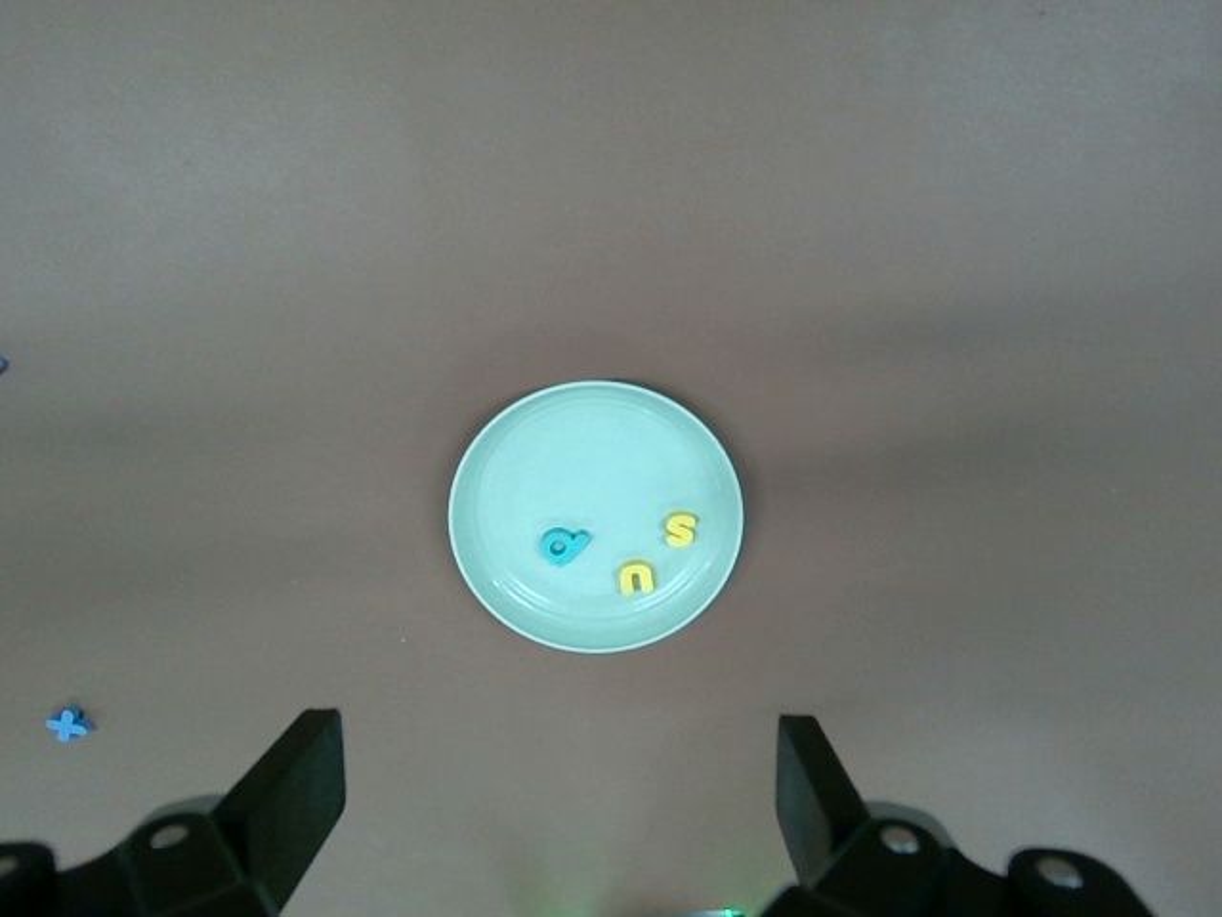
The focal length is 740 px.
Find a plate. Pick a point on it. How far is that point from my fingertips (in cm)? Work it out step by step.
Where the fingertips would meet: at (566, 730), depth ≈ 16.4 cm
Plate: at (596, 497), depth ≈ 51.4 cm
Ahead = object depth - fingertip depth = 51.4 - 16.4 = 35.0 cm
Right of the fingertips ≈ -0.2 cm
Down from the fingertips ≈ -3.5 cm
Distance = √(ahead² + right² + down²) = √(35.0² + (-0.2)² + (-3.5)²) = 35.2 cm
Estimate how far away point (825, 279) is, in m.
0.472
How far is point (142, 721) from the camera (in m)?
0.574
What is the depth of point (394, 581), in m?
0.537
